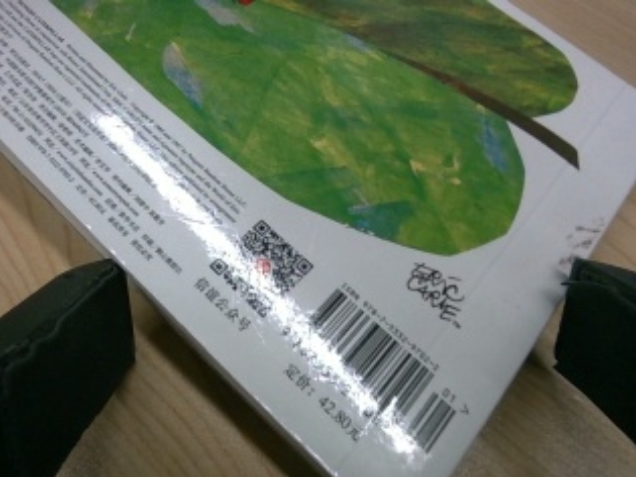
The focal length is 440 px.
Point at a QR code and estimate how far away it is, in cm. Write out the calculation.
Location: (279, 261)
Edge pixels: (249, 231), (297, 280)
Size in pixels = √((297 - 249)² + (280 - 231)²) = 69 px
Real size ≈ 1.3 cm
Depth = focal length · real size / size in pixels = 440 · 1.3 / 69 = 8.3 cm
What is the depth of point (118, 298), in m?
0.076
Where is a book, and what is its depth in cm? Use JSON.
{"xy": [348, 166], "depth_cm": 8.8}
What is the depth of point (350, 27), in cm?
10.6
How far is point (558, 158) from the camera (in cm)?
9.5
